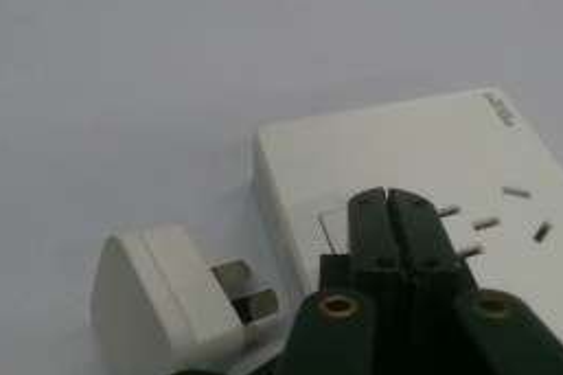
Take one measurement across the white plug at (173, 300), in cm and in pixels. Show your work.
Physical size ≈ 4.0 cm
Edge pixels: (94, 330), (248, 272)
Size in pixels = √((248 − 94)² + (330 − 272)²) = 165 px
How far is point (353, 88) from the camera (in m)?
0.187
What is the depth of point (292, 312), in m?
0.132
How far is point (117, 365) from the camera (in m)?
0.113
